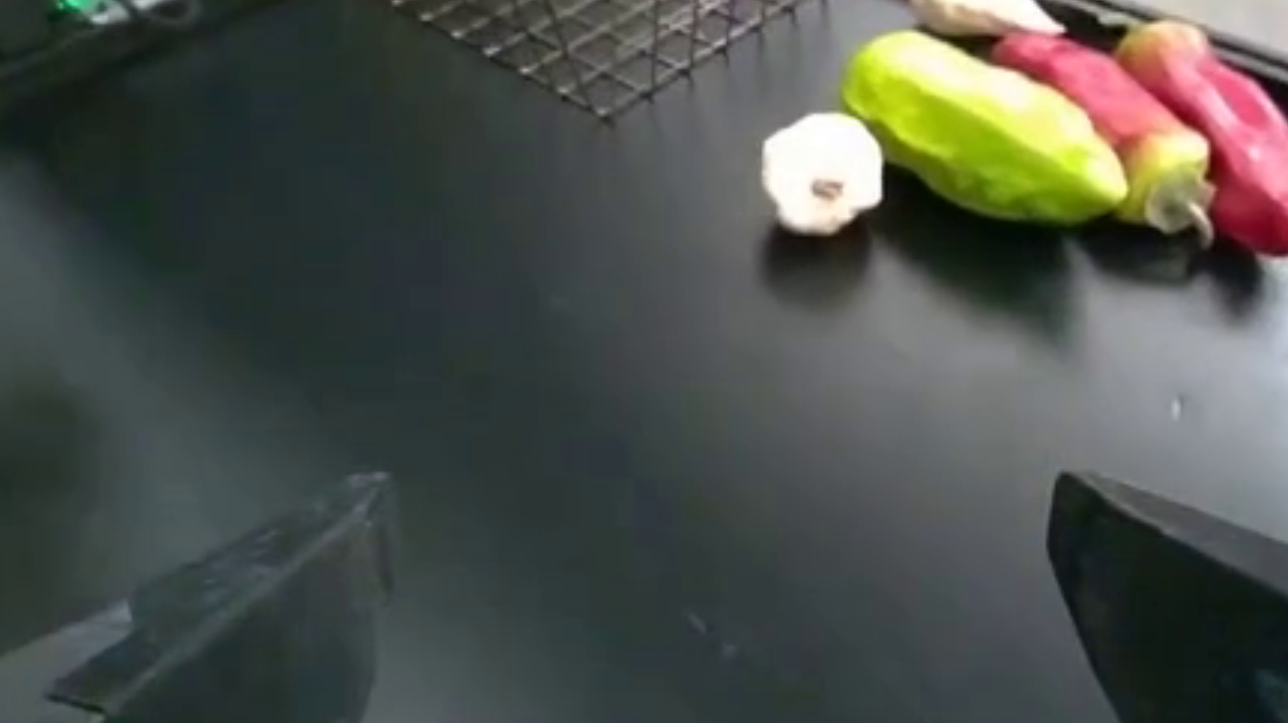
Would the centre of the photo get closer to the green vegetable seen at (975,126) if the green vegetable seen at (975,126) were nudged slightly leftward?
yes

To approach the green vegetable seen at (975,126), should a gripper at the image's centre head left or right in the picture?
right

